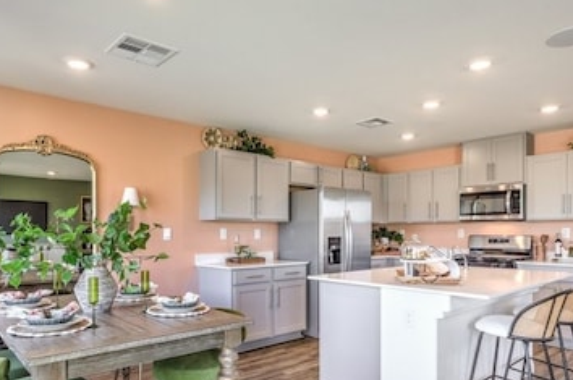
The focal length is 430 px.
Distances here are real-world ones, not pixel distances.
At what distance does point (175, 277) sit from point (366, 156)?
140 inches

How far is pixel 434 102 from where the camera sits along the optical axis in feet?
13.2

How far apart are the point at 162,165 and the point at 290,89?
1.63 m

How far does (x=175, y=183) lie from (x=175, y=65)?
165cm

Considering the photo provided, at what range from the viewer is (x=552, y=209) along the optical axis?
4.84 m

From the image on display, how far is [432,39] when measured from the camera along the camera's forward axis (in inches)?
109

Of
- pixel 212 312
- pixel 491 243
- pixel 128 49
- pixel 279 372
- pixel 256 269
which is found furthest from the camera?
pixel 491 243

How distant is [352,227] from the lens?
5.31 m

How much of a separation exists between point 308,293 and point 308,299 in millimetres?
76

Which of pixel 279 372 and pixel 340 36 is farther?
pixel 279 372

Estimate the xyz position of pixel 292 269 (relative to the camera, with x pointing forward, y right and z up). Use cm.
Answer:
(475, 6, -92)

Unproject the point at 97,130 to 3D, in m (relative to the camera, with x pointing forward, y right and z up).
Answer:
(4.04, -1.76, 0.53)

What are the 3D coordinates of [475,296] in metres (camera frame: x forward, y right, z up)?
(2.31, 1.03, -0.60)

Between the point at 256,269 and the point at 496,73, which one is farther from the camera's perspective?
the point at 256,269

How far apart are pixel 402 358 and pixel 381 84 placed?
2117 millimetres

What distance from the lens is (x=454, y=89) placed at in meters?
3.67

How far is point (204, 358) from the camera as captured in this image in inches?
91.7

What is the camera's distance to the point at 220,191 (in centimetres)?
455

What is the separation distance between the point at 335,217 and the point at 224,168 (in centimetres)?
146

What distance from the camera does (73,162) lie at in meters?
3.86

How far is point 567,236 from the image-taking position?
4987 mm

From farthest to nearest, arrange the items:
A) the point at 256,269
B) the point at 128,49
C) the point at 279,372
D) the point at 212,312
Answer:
the point at 256,269 → the point at 279,372 → the point at 128,49 → the point at 212,312

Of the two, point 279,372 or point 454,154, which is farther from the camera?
point 454,154
